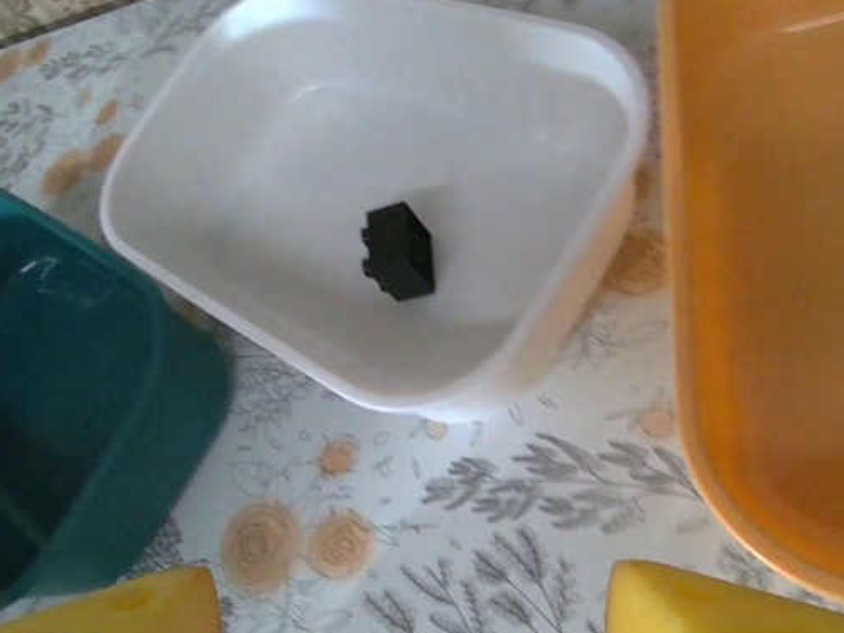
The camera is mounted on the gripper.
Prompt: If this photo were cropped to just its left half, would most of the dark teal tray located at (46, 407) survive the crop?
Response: Yes

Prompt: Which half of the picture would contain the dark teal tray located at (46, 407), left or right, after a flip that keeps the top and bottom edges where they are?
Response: Right

